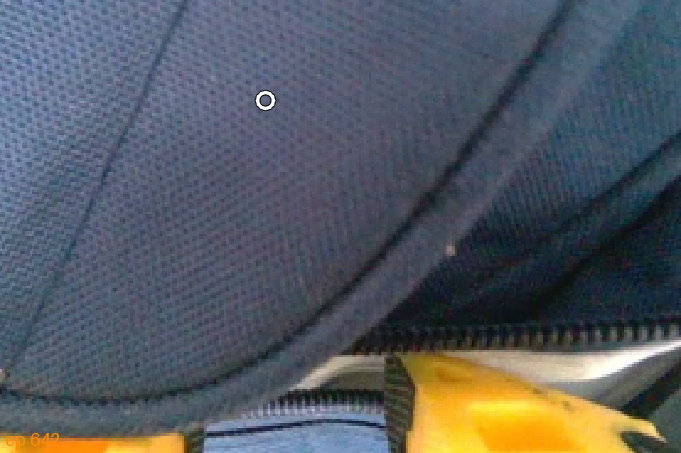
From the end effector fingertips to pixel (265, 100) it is 54 mm.
